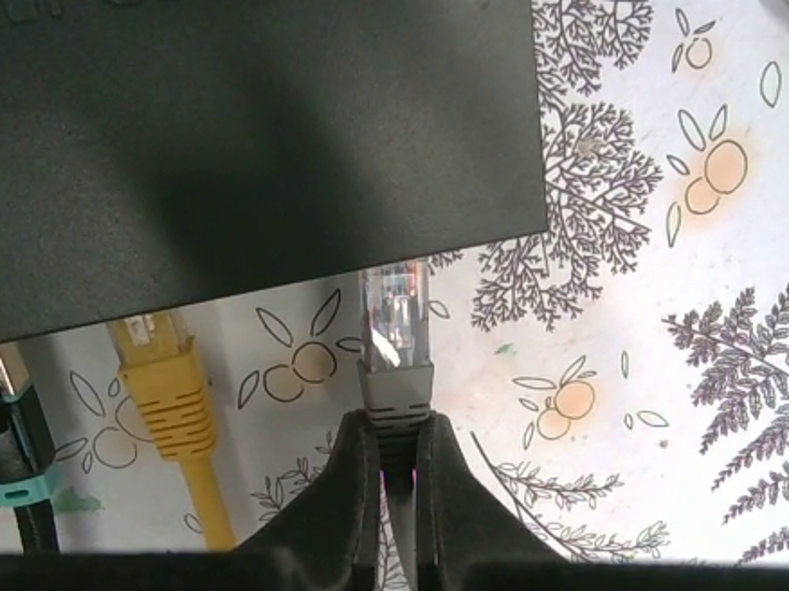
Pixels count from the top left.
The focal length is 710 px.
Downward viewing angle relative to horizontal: 68°
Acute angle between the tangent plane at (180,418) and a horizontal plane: 8°
